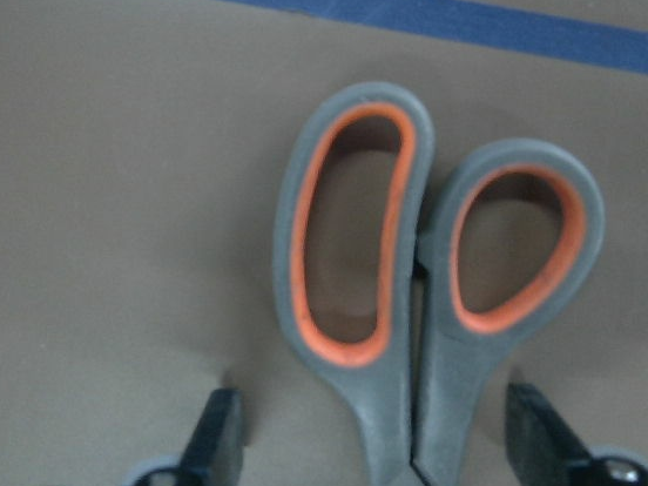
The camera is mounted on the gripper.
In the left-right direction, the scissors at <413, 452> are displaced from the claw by 1 cm to the right.
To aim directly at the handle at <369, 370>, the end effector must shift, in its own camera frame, up.
